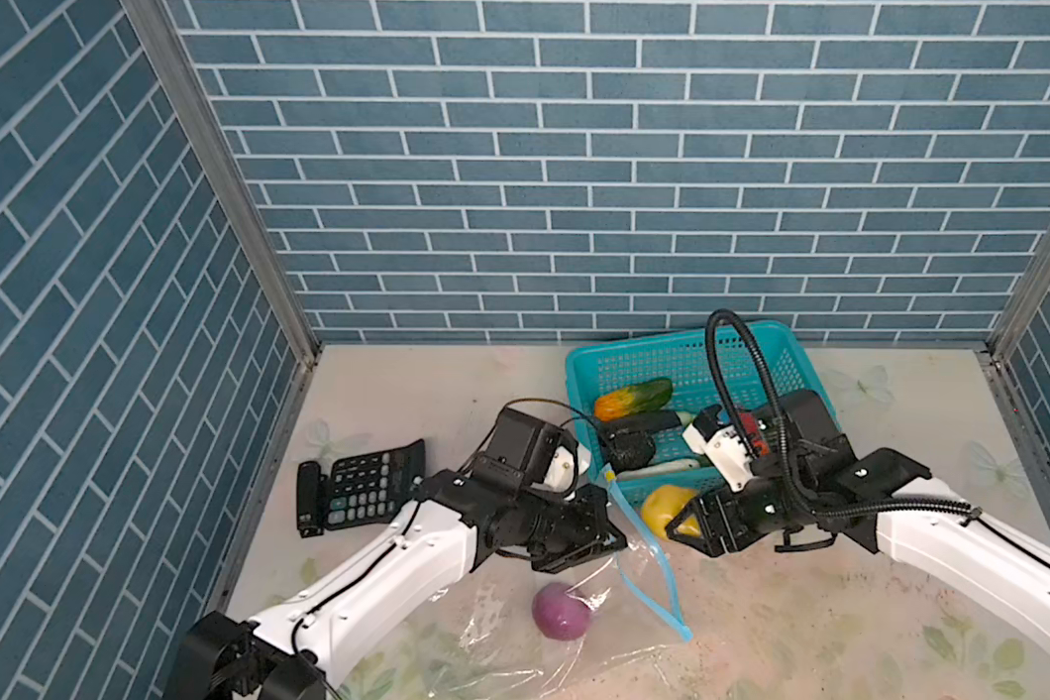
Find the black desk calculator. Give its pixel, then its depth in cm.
(350, 476), 104.8 cm
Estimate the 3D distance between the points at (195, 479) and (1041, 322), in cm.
127.3
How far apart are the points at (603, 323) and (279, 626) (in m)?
0.85
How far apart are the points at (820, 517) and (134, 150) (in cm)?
86.3
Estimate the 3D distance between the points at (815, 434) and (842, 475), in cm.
5.0
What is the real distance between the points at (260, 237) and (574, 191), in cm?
46.9
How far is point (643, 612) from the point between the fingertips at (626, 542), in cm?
7.9
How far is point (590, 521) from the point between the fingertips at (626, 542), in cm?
10.6
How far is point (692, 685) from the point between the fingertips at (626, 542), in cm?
19.9
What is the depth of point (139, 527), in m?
0.84
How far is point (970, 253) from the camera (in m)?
1.13
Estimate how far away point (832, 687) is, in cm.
87.5
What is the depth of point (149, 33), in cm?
84.5
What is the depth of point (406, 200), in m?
1.05
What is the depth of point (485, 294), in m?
1.20
